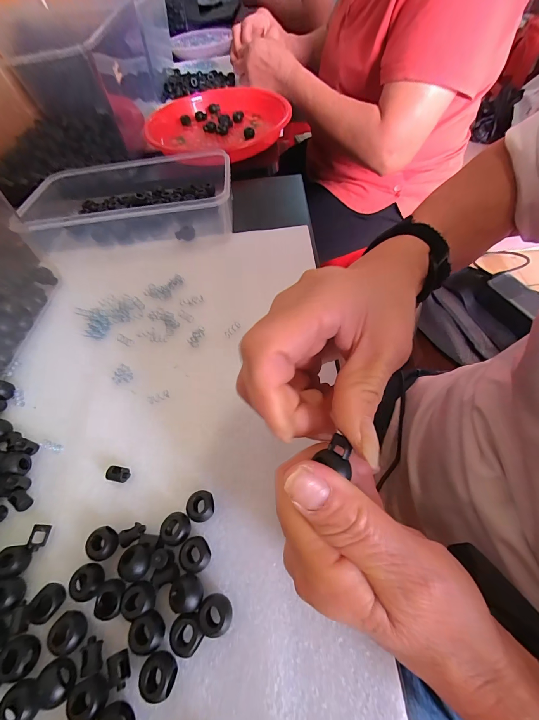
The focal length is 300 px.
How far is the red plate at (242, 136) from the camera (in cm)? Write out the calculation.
Edges: (144, 124), (287, 124)
Physical size ≈ 23.9 cm
Apparent size = 287 - 144 = 143 px
Distance = focal length × physical size / apparent size = 300 × 23.9 / 143 = 50.1 cm
